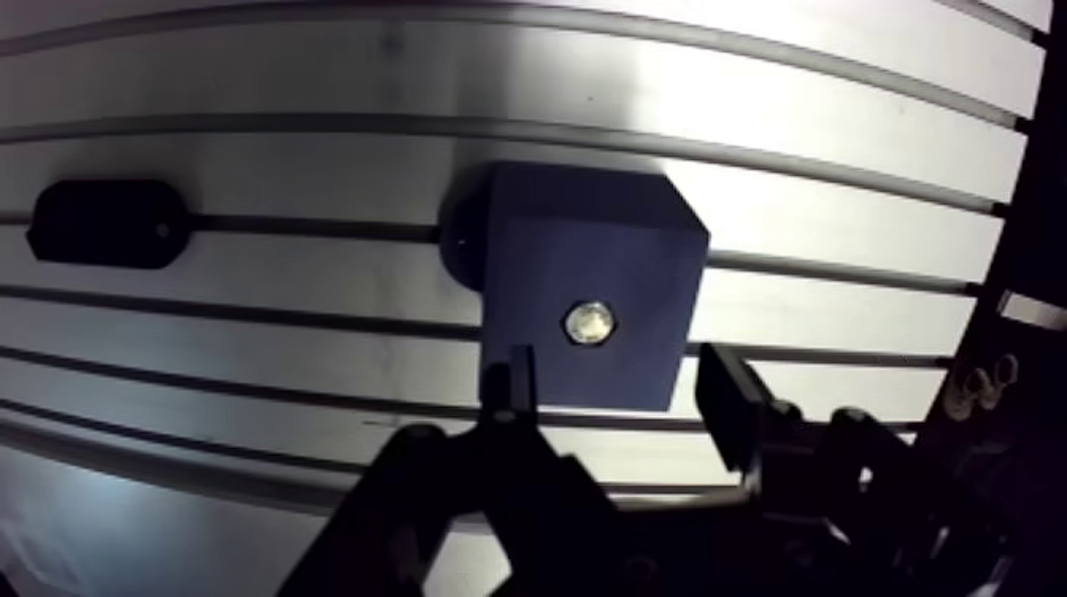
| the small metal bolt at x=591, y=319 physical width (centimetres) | 1.8 |
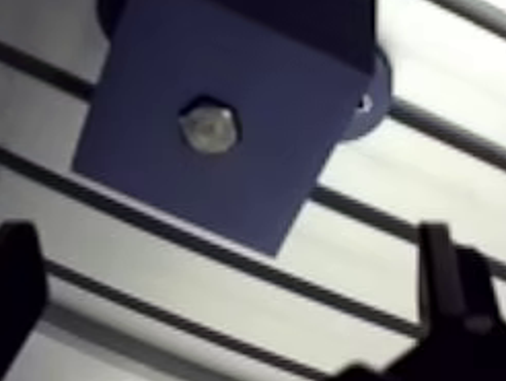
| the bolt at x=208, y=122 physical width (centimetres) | 1.8 |
